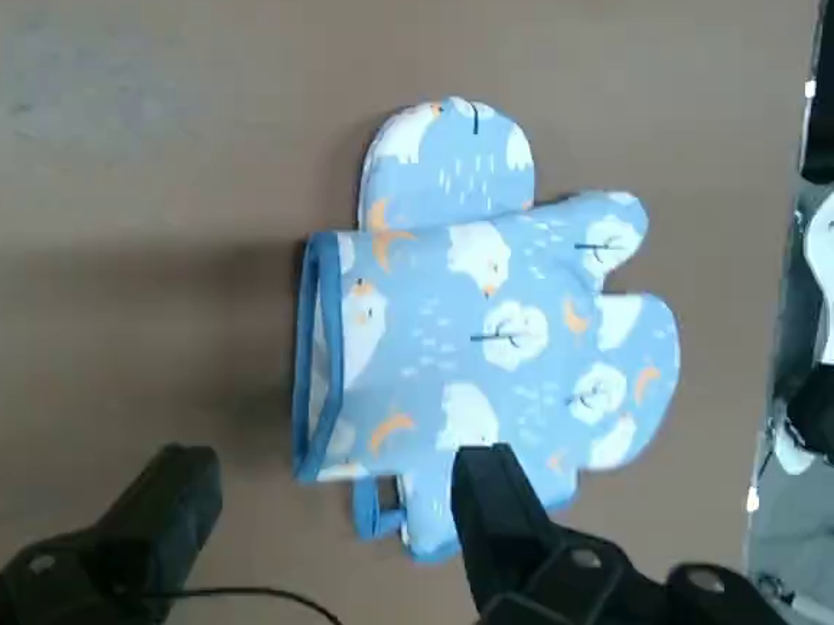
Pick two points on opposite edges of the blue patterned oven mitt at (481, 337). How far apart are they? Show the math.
True size ≈ 22.8 cm
Edges: (359, 533), (568, 199)
Size in pixels = √((568 − 359)² + (533 − 199)²) = 394 px
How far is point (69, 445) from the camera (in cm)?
25.7
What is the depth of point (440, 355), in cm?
27.5
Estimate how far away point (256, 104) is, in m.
0.264
